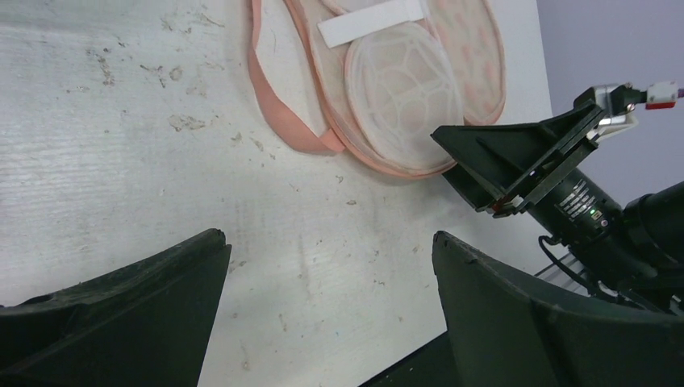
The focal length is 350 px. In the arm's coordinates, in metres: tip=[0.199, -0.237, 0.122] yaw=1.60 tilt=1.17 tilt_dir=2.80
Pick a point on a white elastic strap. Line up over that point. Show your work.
White elastic strap: at (355, 24)
Going straight down, the gripper lands at: (225, 241)
Offset right in the picture ≈ 0.099 m
Offset up in the picture ≈ 0.193 m
Picture right, in the arm's axes = (cos(yaw), sin(yaw)) = (cos(1.60), sin(1.60)) = (-0.029, 1.000)
Picture up, in the arm's axes = (-sin(yaw), cos(yaw)) = (-1.000, -0.029)
Move = offset right * picture right + offset up * picture up = 0.099 * (-0.029, 1.000) + 0.193 * (-1.000, -0.029) = (-0.196, 0.093) m
Goal = tip + move = (0.199, -0.237) + (-0.196, 0.093) = (0.003, -0.144) m
Distance to move = sqrt((-0.196)^2 + 0.093^2) = 0.217 m
Already lined up (within 0.02 m)? 0.217 >= 0.02, so no
